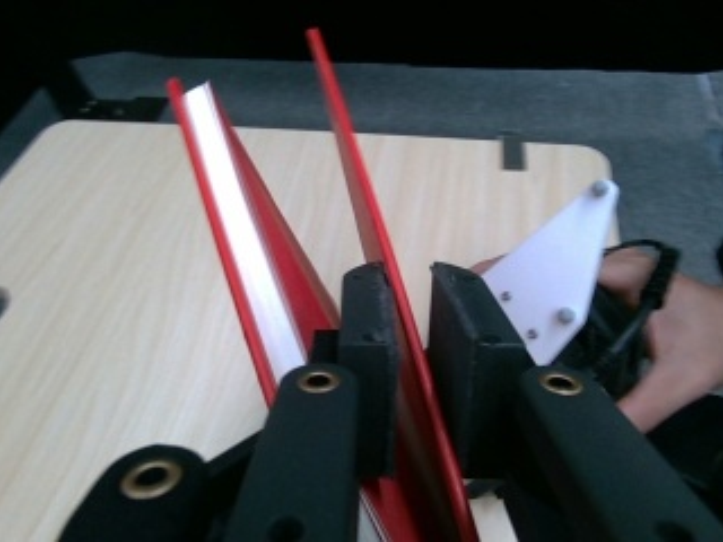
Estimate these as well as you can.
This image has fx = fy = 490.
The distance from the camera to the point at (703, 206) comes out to 48 inches.
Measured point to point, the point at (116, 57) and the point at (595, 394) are 88 inches apart.
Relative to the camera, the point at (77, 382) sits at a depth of 14 inches.
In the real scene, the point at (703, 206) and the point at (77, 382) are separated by 55 inches, point to point.
